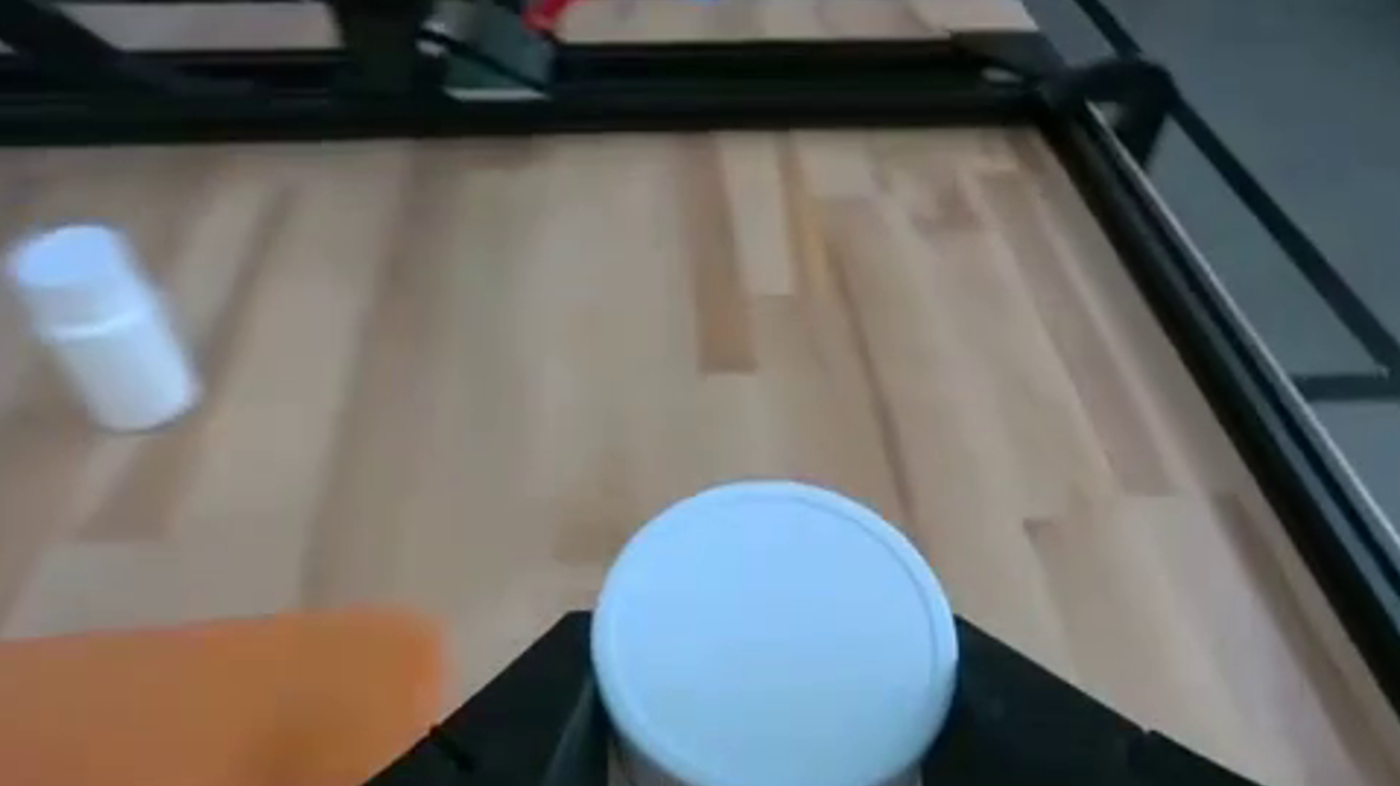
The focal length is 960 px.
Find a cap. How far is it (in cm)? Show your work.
Location: (770, 620)
Endpoints: (594, 648), (954, 648)
Size in the image = 954 - 594 = 360 px
Real size ≈ 3.4 cm
Distance = focal length · real size / size in the image = 960 · 3.4 / 360 = 9.1 cm
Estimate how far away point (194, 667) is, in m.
0.24
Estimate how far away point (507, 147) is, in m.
0.52
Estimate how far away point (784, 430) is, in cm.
37.9
